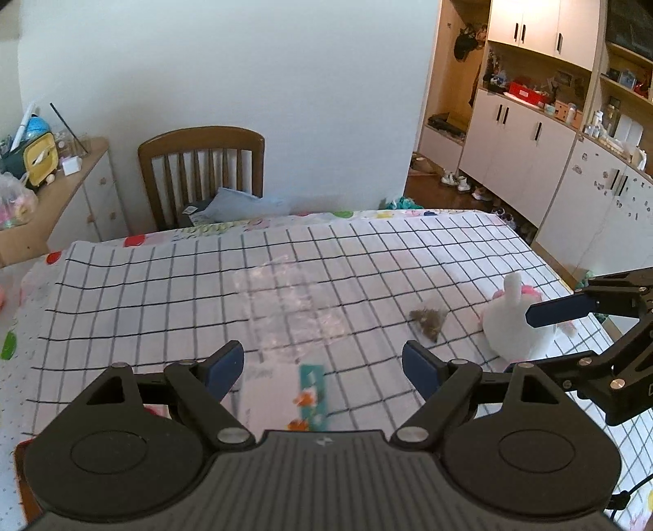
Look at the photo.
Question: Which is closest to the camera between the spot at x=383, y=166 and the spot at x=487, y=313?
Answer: The spot at x=487, y=313

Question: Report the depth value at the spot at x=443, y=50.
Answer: 227.1 cm

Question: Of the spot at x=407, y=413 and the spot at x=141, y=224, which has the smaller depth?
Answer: The spot at x=407, y=413

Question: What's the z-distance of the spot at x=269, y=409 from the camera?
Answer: 26.5 cm

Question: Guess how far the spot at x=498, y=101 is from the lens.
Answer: 184.5 cm

